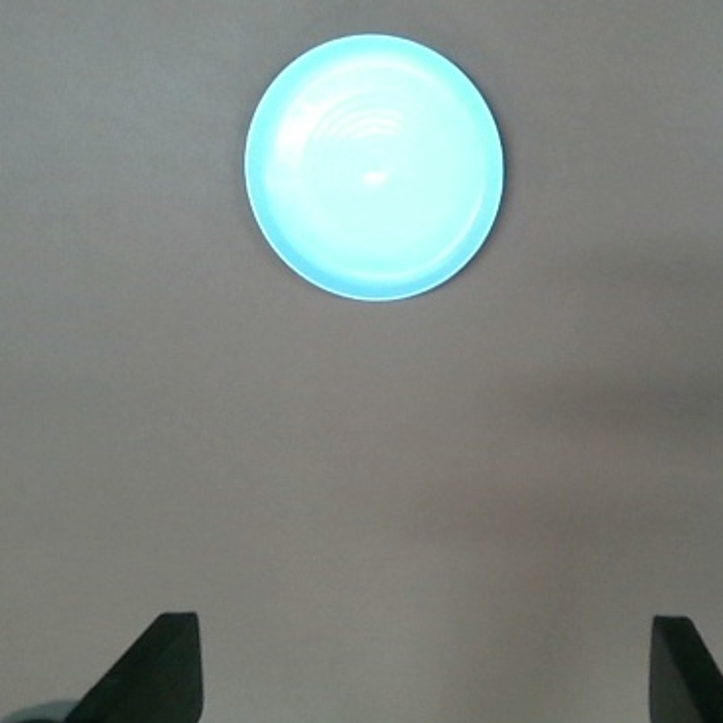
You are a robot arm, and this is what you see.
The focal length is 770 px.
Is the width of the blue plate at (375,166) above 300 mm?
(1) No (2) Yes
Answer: (1) No
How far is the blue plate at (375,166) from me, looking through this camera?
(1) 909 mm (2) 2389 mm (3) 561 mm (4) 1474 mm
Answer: (3) 561 mm
